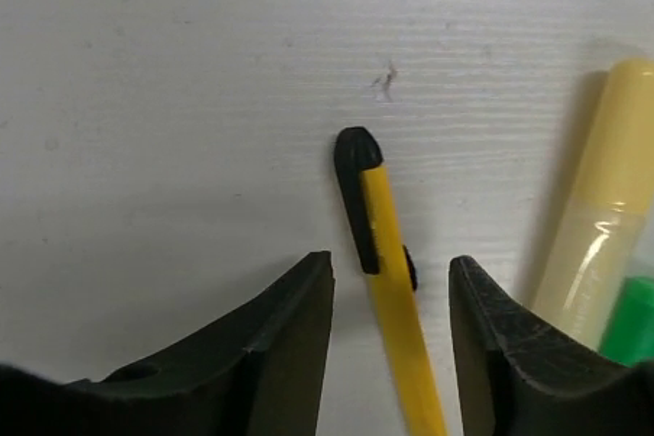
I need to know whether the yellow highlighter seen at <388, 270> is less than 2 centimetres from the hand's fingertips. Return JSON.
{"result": true}
